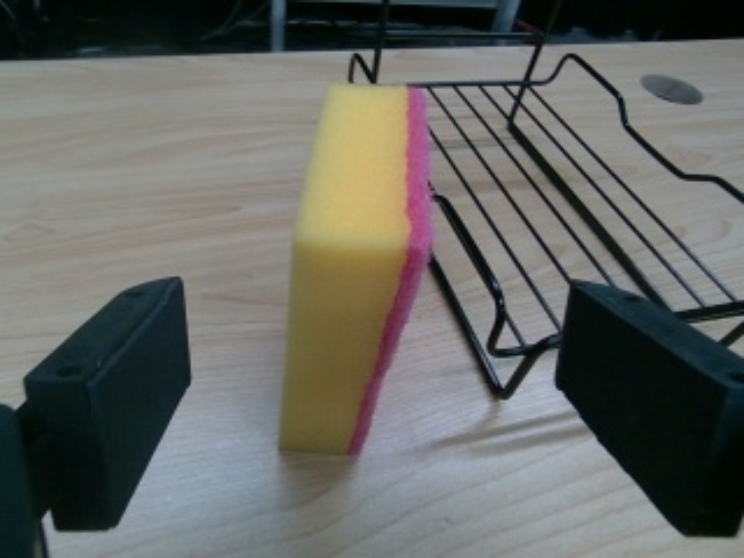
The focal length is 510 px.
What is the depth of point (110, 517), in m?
0.068
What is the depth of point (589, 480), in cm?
18.9
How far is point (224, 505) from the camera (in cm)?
17.1
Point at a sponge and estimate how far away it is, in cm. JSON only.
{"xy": [359, 261], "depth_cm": 10.8}
